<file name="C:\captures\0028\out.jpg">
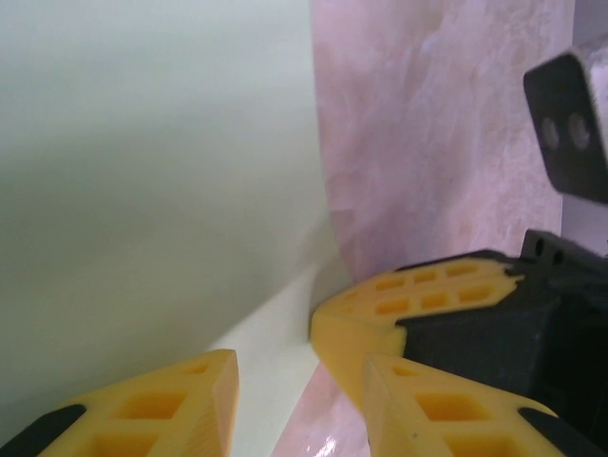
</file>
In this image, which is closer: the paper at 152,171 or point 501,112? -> The paper at 152,171.
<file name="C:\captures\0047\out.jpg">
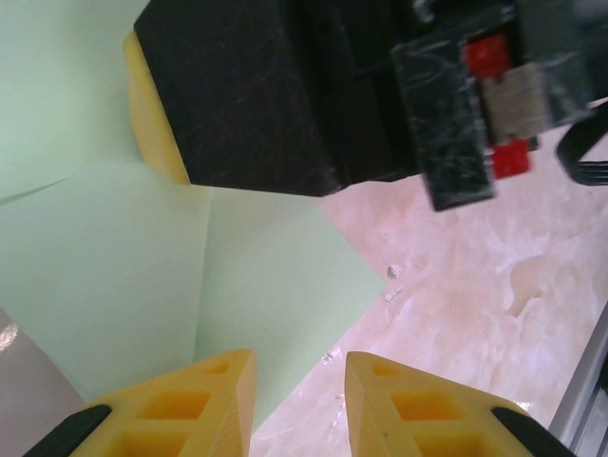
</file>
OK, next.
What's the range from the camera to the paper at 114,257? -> About 11 centimetres.
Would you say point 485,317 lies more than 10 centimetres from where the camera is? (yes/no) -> Yes.
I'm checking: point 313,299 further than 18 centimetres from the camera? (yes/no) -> No.
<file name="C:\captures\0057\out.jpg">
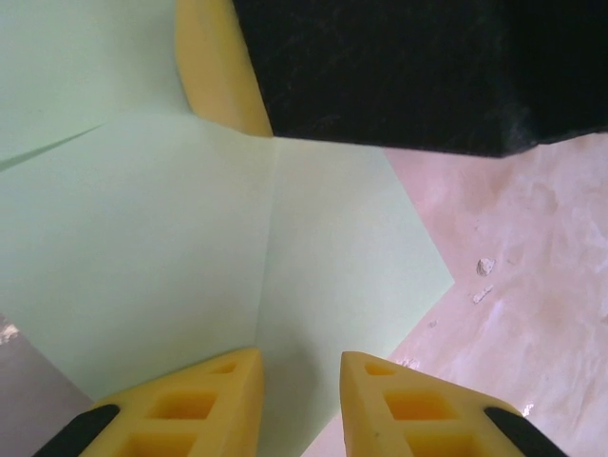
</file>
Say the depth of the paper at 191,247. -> About 9 centimetres.
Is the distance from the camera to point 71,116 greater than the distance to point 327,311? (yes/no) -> No.
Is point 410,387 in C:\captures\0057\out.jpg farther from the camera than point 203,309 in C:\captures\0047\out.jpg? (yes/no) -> No.
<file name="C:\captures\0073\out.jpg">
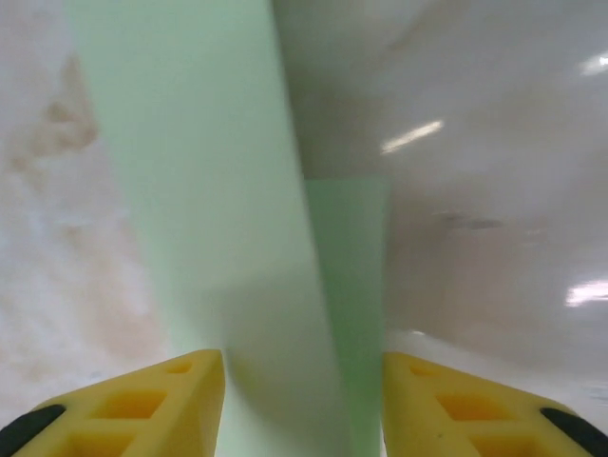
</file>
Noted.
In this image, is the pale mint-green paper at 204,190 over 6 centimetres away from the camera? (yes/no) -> Yes.
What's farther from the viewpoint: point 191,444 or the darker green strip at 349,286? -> The darker green strip at 349,286.
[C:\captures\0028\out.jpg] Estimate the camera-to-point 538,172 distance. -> About 33 centimetres.
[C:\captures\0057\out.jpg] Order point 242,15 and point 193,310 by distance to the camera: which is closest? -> Point 242,15.
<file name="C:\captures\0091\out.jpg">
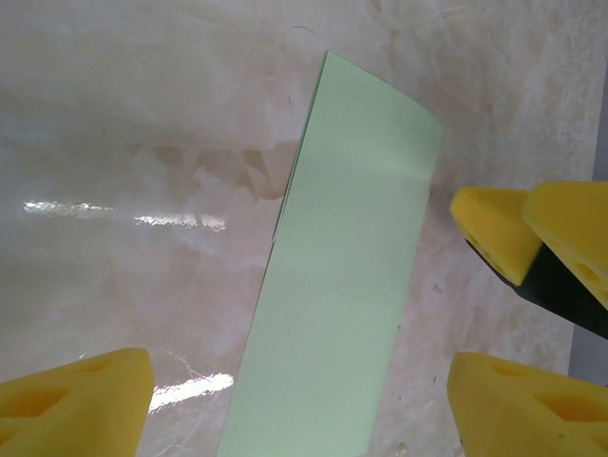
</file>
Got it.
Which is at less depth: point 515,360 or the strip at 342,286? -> The strip at 342,286.
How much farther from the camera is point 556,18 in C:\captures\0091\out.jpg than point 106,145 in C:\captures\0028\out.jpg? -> 31 centimetres.
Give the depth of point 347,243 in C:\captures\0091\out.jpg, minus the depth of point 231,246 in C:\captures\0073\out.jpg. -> 11 centimetres.
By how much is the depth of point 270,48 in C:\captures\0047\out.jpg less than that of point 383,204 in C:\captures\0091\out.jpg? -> 15 centimetres.
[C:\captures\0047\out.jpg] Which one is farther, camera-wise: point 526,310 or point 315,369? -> Point 526,310.
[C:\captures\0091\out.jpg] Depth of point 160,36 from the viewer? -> About 12 centimetres.
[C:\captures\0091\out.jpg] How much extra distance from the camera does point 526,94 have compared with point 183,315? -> About 21 centimetres.
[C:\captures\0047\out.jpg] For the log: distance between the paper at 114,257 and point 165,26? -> About 7 centimetres.
